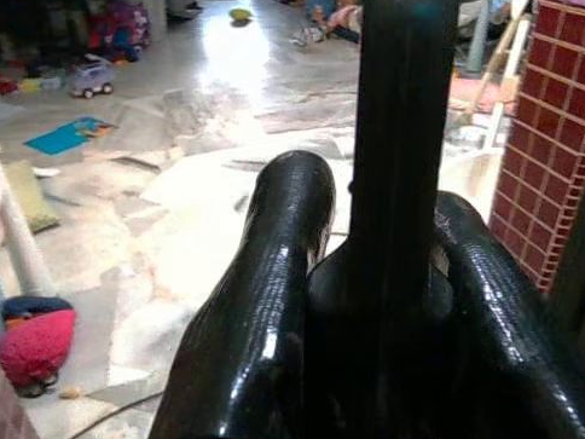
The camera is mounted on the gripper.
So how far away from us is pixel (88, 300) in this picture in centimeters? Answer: 121.2 centimetres
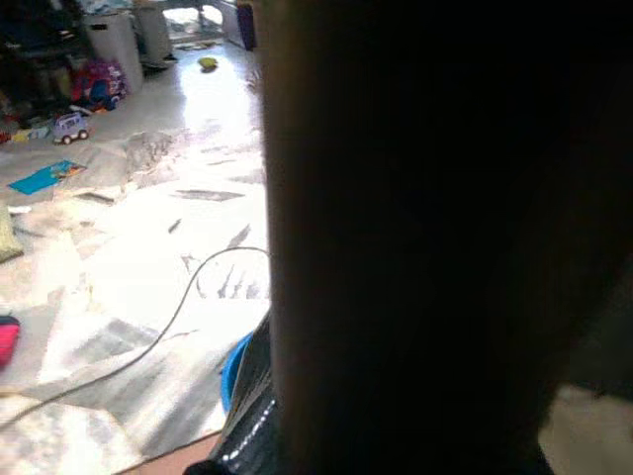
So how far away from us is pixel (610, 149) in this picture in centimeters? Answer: 6.5 centimetres
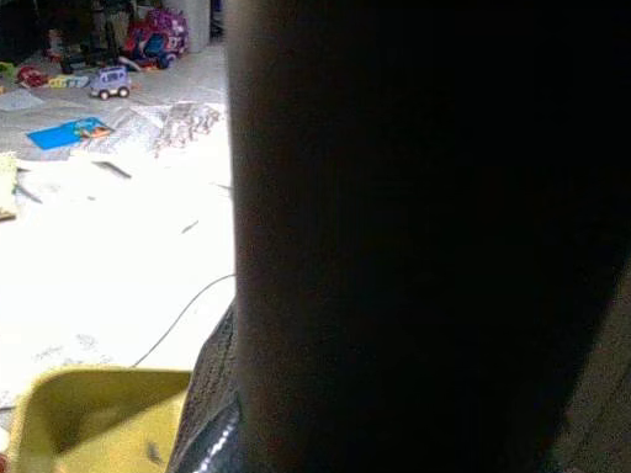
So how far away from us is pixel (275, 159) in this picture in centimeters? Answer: 7.1 centimetres
